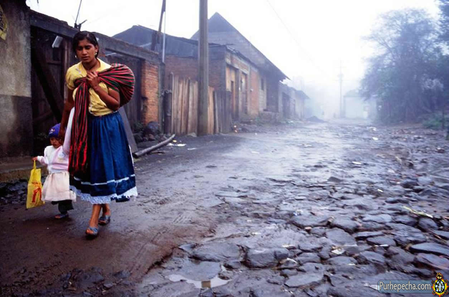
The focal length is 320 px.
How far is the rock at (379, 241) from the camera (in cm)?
223.2
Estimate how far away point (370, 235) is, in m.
2.359
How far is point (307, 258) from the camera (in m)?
2.010
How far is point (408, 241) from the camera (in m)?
2.232
